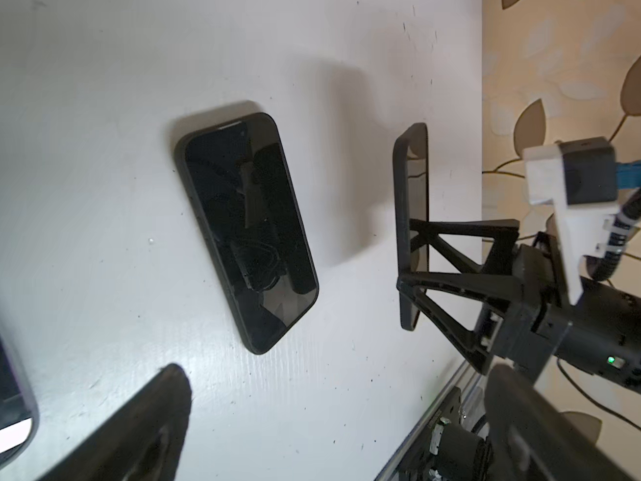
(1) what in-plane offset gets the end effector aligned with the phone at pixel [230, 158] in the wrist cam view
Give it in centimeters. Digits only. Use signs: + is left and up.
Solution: 6.6, 1.5
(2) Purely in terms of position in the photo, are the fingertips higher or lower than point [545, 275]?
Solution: lower
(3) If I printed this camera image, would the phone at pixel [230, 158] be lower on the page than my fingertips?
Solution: no
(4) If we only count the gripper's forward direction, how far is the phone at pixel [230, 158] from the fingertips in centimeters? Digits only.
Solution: 13.5
